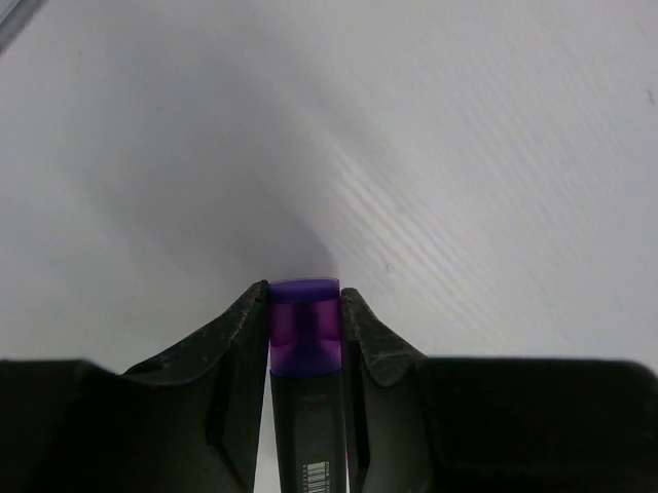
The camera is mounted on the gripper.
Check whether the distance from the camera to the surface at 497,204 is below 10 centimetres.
no
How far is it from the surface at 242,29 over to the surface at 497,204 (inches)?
4.4 inches
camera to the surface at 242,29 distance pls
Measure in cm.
13.4 centimetres
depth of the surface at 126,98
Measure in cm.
13.8 centimetres
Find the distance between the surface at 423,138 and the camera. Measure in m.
0.148 metres
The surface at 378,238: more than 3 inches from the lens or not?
yes
